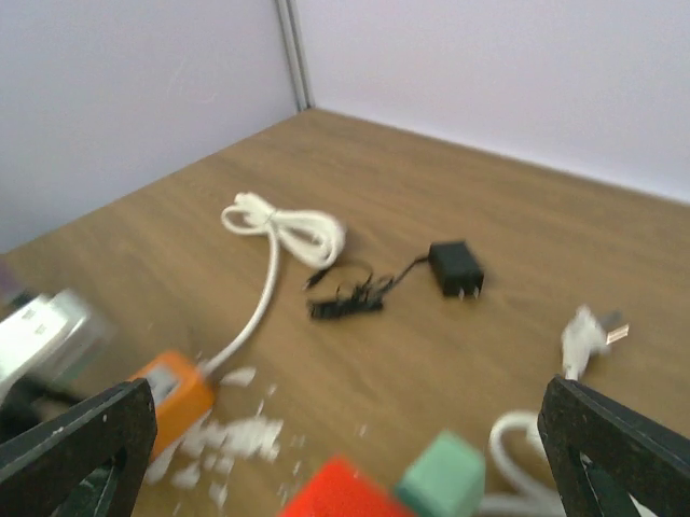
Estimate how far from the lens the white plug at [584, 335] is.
11.7 in
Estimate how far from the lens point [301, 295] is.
15.9 in
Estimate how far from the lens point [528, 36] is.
18.6 in
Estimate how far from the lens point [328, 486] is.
7.0 in
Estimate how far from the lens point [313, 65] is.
30.3 in
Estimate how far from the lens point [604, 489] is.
3.2 in
